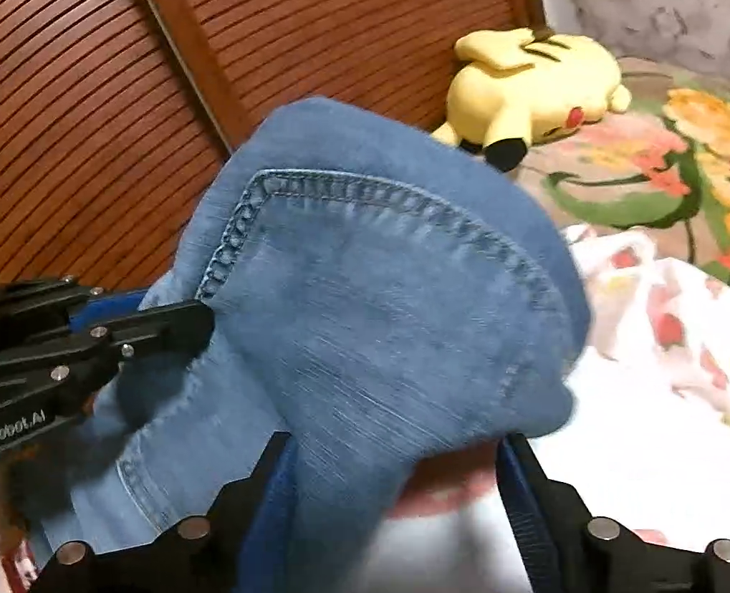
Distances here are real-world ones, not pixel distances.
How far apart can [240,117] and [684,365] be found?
56.5 centimetres

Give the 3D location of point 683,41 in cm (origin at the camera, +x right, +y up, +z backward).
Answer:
(108.1, 93.8, -111.0)

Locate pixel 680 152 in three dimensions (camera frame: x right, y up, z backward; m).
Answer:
(0.510, 0.253, -0.588)

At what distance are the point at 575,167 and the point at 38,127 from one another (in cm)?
72.5

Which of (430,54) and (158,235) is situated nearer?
(158,235)

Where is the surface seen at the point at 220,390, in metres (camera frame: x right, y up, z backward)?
(-0.049, -0.031, -0.145)

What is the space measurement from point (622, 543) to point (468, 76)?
0.69 metres

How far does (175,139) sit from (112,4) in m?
0.21

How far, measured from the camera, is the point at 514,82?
0.60 meters

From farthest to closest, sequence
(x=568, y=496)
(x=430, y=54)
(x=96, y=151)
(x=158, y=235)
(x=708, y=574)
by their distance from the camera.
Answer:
(x=430, y=54) > (x=158, y=235) > (x=96, y=151) > (x=568, y=496) > (x=708, y=574)

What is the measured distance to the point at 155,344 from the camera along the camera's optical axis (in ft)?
0.46

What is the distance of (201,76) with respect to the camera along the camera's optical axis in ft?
1.62

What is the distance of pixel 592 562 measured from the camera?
0.212 ft

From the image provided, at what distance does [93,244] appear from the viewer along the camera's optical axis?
0.51 meters

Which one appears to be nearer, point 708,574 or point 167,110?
point 708,574

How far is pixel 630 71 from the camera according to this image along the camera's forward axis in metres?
0.80

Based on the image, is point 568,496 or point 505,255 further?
point 505,255

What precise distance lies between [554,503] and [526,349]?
0.163 ft

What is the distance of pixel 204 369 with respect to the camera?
5.99 inches

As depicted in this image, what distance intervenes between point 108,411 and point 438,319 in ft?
0.41

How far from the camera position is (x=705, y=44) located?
1.04m

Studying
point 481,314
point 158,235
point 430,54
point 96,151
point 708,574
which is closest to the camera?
point 708,574

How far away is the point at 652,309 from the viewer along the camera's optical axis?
0.32 metres
